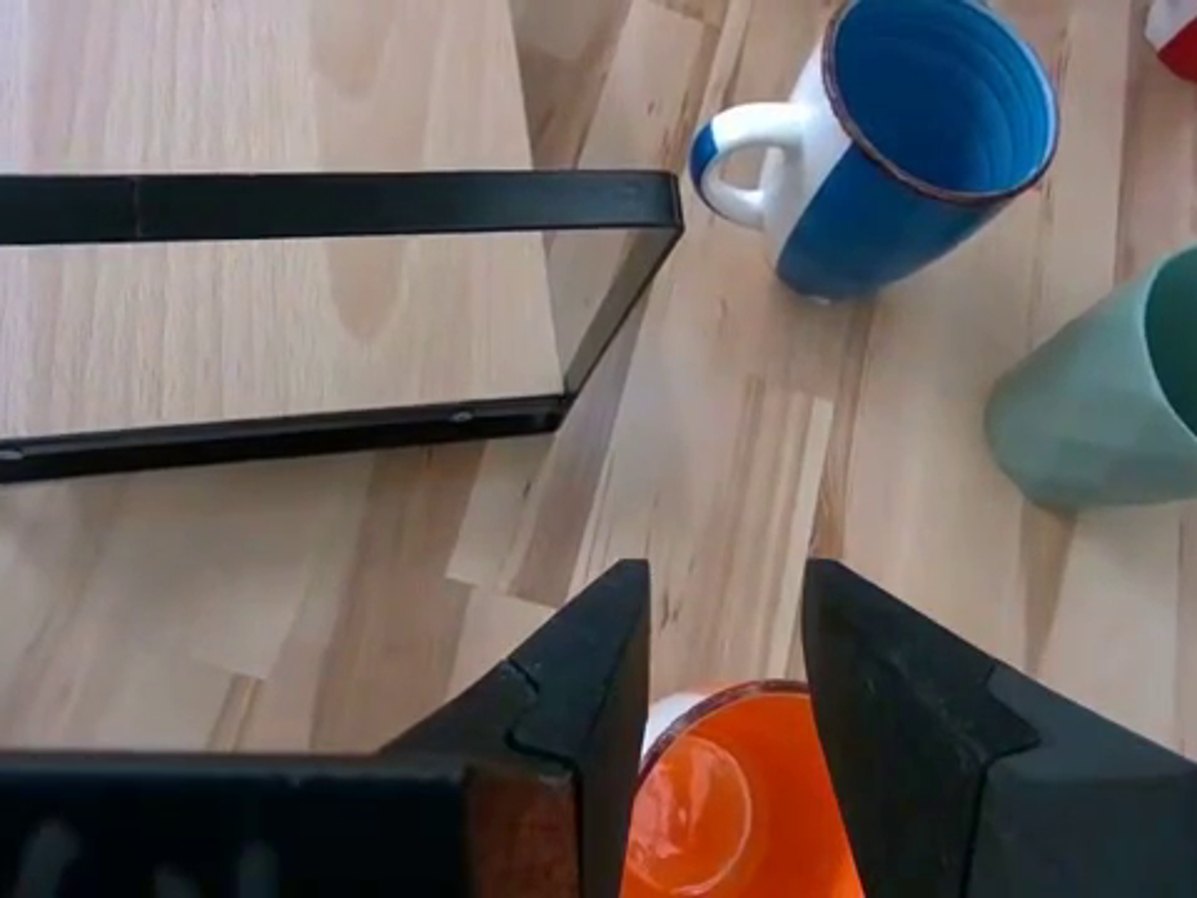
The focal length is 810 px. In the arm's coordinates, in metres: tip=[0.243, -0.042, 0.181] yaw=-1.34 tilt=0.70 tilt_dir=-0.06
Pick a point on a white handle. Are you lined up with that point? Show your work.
White handle: at (761, 123)
Spot straight below the gripper: (570, 672)
Offset right in the image ≈ 0.048 m
Offset up in the image ≈ 0.176 m
Image right, in the arm's axes = (cos(yaw), sin(yaw)) = (cos(-1.34), sin(-1.34)) = (0.229, -0.973)
Image up, in the arm's axes = (-sin(yaw), cos(yaw)) = (0.973, 0.229)
Move = offset right * image right + offset up * image up = 0.048 * (0.229, -0.973) + 0.176 * (0.973, 0.229) = (0.182, -0.006) m
New position = tip + move = (0.243, -0.042) + (0.182, -0.006) = (0.425, -0.048) m
Length of the move = sqrt(0.182^2 + (-0.006)^2) = 0.182 m
Lined up (within 0.02 m)? 0.182 >= 0.02, so no
